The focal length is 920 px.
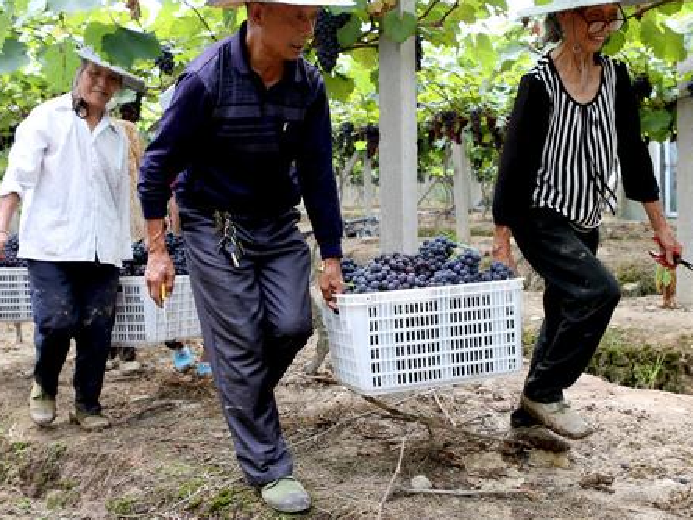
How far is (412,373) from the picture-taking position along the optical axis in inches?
126

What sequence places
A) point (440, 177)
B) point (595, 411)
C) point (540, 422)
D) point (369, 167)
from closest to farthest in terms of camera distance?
point (540, 422) → point (595, 411) → point (369, 167) → point (440, 177)

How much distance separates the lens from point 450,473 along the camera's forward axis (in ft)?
12.2

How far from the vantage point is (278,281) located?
10.8 feet

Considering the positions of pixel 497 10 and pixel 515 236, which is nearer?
pixel 515 236

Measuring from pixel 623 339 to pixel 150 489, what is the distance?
4.32 metres

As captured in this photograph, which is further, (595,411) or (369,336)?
(595,411)

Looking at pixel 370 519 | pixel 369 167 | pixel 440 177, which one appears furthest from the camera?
pixel 440 177

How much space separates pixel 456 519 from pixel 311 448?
100 cm

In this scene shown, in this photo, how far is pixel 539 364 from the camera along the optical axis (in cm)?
374

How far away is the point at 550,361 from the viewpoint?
3636 mm

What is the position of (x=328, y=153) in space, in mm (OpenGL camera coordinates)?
(-67, 393, -3406)

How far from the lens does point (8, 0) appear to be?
13.4ft

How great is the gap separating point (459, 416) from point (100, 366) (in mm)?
1762

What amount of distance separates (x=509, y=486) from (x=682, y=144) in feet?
18.0

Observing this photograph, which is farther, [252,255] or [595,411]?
[595,411]

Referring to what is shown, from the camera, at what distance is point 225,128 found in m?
3.13

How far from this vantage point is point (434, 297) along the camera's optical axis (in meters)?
3.21

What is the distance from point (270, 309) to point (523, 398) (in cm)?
120

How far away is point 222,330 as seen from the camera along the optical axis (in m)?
3.22

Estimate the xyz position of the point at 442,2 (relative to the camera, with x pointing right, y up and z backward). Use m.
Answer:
(0.50, 1.35, -4.82)

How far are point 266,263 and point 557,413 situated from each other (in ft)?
4.37

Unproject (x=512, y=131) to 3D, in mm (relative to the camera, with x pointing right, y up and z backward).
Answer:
(635, 489, -3524)
